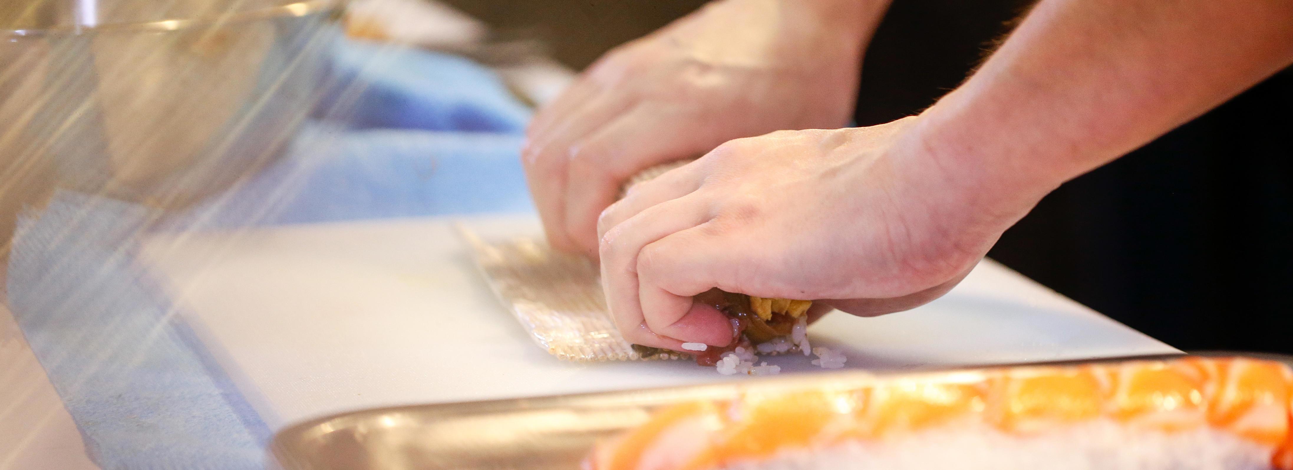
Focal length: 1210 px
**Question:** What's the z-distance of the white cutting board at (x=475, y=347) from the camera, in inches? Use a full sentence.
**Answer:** The z-distance from the camera to the white cutting board at (x=475, y=347) is 17.8 inches.

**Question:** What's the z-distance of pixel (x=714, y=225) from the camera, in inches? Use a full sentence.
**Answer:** The z-distance from the camera to pixel (x=714, y=225) is 16.0 inches.

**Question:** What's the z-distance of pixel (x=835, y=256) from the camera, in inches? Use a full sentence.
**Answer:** The z-distance from the camera to pixel (x=835, y=256) is 15.3 inches.

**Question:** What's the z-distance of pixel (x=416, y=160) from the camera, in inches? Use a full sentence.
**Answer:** The z-distance from the camera to pixel (x=416, y=160) is 25.6 inches.

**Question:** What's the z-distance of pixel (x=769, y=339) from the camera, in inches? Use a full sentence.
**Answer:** The z-distance from the camera to pixel (x=769, y=339) is 17.0 inches.

